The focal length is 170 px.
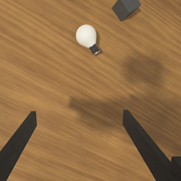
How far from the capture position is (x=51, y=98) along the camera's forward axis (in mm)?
218

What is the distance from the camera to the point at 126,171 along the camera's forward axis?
0.242 m

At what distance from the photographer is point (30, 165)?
0.663 ft

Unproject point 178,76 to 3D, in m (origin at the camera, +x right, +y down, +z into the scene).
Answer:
(0.143, -0.022, 0.288)

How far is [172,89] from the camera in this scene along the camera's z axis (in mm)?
281

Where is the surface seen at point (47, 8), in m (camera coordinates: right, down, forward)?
(-0.060, -0.113, 0.229)

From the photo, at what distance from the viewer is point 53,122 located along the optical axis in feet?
0.710

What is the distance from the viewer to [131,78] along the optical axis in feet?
0.852

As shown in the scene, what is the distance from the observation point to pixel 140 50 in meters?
0.270

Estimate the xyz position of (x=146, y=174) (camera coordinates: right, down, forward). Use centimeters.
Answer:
(8.1, 12.3, 25.1)

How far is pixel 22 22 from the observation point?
0.217m

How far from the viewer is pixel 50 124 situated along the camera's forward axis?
0.215m
